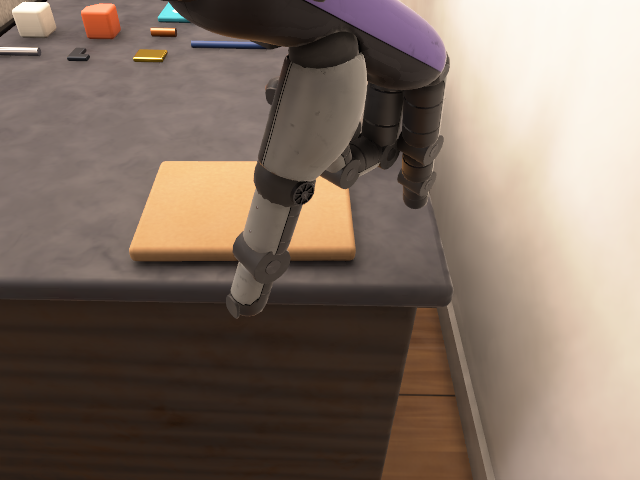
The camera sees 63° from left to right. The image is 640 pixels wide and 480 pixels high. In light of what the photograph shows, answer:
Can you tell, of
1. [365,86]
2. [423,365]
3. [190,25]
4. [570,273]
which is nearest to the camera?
[365,86]

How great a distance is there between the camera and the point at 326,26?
0.878 feet

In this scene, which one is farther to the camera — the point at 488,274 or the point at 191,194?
the point at 488,274

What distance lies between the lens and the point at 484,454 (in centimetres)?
104.7

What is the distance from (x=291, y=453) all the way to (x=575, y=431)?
39.9cm

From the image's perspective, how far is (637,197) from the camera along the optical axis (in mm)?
577

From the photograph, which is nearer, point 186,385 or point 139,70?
point 186,385

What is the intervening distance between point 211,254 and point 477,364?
2.663 feet

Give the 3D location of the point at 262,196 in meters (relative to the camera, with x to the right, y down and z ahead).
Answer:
(-0.036, -0.027, 0.328)

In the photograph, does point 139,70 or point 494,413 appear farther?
point 494,413

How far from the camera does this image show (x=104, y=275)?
0.497 meters

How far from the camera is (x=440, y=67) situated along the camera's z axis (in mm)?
344

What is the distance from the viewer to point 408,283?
0.497 meters

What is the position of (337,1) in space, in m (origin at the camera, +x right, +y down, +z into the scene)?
(0.009, -0.120, 0.263)

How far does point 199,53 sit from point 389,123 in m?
0.607

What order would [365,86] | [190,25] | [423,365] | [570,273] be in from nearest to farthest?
[365,86], [570,273], [190,25], [423,365]

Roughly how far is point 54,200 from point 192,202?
0.536 feet

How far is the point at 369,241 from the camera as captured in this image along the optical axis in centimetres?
54.1

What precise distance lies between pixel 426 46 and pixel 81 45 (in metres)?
0.805

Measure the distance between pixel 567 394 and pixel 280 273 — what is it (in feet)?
1.820

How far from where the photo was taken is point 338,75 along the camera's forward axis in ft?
0.922

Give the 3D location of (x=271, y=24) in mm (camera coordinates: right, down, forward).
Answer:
(-24, -105, 254)

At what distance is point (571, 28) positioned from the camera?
0.736 metres
